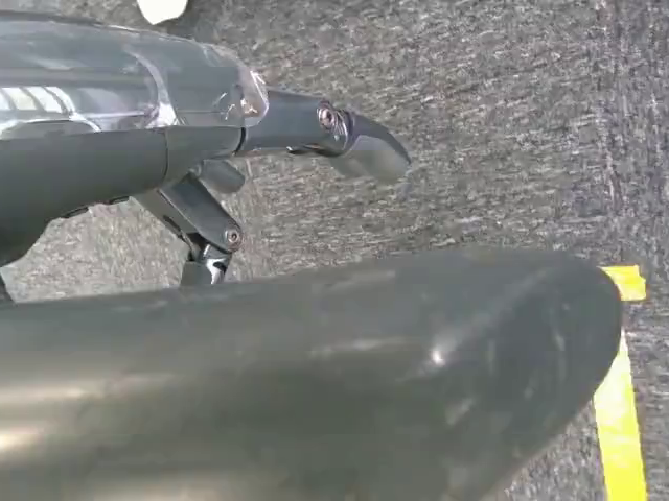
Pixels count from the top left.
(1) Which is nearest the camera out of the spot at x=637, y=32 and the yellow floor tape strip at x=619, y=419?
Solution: spot at x=637, y=32
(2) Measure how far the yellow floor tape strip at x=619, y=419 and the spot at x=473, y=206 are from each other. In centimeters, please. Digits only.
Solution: 22.5
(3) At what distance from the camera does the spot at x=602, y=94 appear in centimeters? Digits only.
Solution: 36.0
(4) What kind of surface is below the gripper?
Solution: Grey carpeted floor
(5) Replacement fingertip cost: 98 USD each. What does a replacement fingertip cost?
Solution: 98 USD each
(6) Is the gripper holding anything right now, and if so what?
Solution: No, nothing held
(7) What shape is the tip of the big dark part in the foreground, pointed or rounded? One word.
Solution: Rounded
